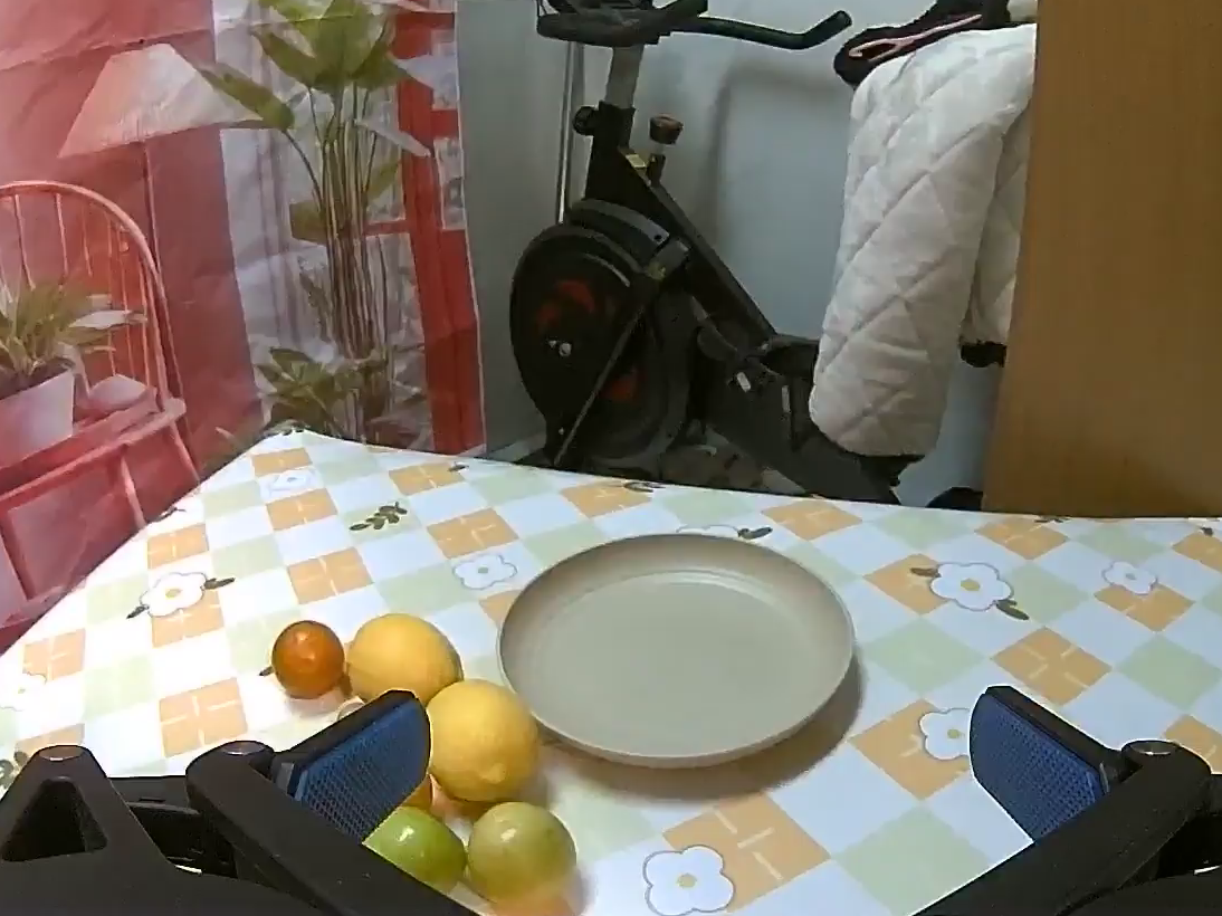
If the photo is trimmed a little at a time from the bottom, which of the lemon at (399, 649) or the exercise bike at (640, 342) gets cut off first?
The lemon.

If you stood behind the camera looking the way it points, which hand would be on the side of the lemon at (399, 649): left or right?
Left.

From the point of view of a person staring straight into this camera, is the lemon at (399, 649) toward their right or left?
Right.

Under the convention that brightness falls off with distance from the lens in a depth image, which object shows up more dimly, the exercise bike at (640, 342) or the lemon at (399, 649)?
The exercise bike.

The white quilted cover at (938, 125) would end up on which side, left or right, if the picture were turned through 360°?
Right.

